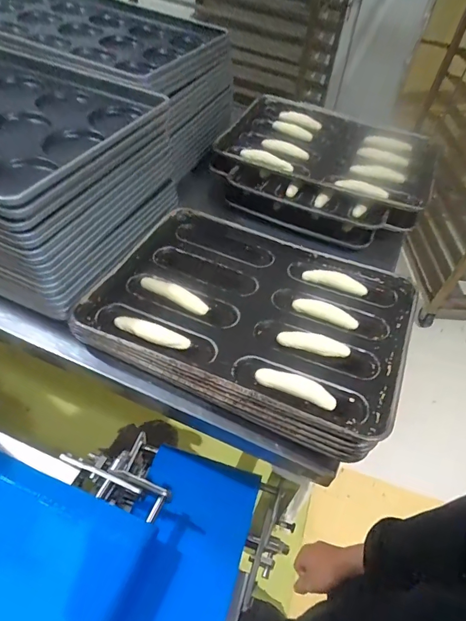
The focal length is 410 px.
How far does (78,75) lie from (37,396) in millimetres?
1216

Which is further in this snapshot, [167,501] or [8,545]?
[167,501]

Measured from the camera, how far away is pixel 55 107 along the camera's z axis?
85.0cm

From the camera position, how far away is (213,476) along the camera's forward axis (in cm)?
73.3

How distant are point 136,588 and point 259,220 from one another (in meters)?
0.812

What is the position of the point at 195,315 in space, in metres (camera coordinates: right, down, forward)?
(-0.065, 0.010, 0.723)

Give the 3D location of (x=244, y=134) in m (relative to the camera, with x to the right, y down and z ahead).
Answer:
(0.035, -0.504, 1.202)

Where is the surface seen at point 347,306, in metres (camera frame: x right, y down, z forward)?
(0.214, -0.007, 0.755)

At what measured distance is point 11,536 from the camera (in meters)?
0.584

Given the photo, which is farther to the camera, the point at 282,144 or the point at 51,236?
the point at 282,144

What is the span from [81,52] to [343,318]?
869 mm

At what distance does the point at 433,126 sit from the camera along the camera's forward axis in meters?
2.345

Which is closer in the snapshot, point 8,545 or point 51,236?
point 8,545

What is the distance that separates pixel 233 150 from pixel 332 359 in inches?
26.59

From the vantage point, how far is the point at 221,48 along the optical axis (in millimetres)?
1247

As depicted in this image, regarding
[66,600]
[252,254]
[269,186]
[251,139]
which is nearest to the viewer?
[66,600]

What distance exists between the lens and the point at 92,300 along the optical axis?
0.734 meters

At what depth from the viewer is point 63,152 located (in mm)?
720

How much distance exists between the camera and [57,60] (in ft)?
3.007

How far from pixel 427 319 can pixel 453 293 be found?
0.644ft

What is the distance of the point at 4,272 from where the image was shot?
70.6cm

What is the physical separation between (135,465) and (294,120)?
42.69 inches

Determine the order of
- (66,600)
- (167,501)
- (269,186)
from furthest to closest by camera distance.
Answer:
(269,186), (167,501), (66,600)
